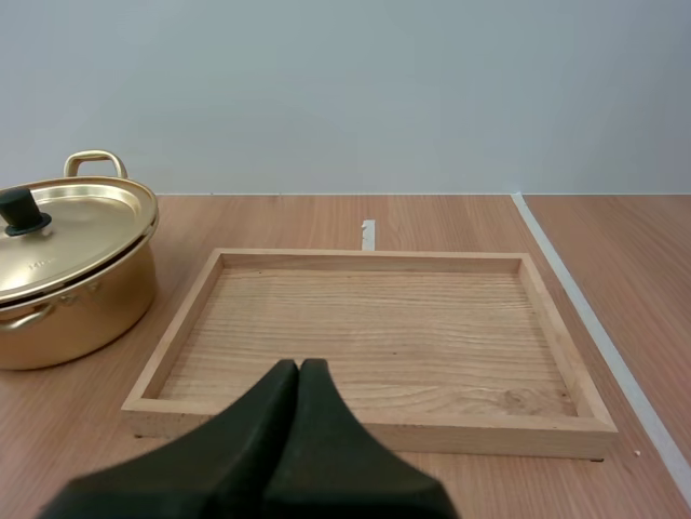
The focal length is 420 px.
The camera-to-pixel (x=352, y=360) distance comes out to 270 millimetres.
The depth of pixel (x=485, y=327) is 292 millimetres.
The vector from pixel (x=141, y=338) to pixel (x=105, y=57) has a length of 290 millimetres.
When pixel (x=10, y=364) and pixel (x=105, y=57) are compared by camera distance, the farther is pixel (x=105, y=57).
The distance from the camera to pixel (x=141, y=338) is 304 millimetres.
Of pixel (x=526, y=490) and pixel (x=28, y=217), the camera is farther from pixel (x=28, y=217).
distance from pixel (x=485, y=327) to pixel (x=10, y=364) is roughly 317 millimetres
